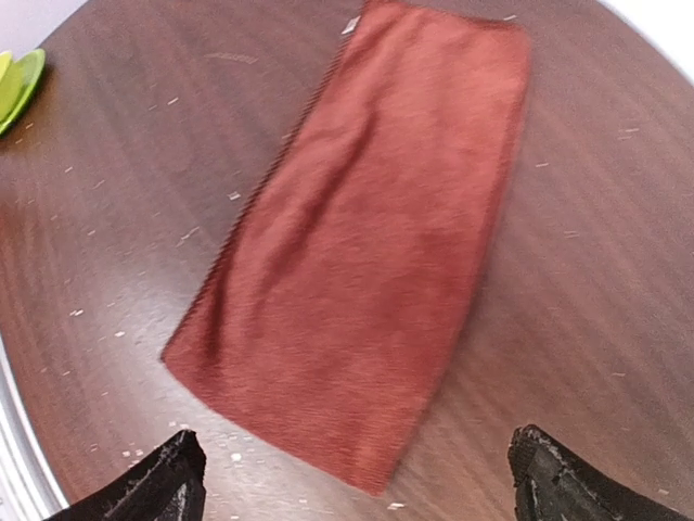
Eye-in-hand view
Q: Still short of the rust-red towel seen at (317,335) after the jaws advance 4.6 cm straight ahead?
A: Yes.
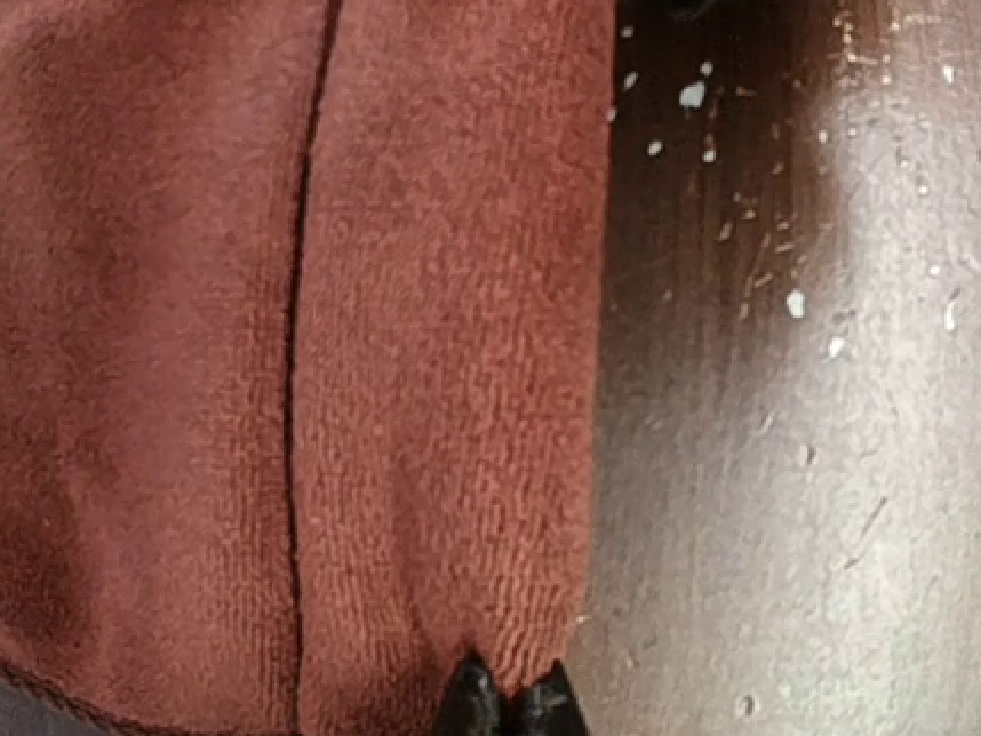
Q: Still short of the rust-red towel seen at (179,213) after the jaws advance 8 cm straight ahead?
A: No.
